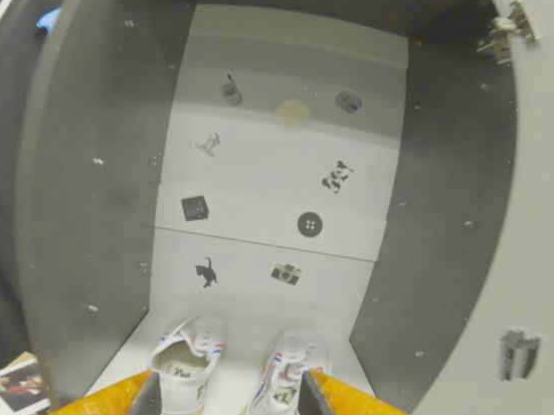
the surface at (274, 390)–the printed leaflet at (4, 391) distance: 21 inches
depth reading for the surface at (30, 247): 7 inches
the surface at (395, 203) → the shoe cabinet at (100, 185) length: 16 inches
distance camera to the shoe cabinet at (100, 185): 11 inches
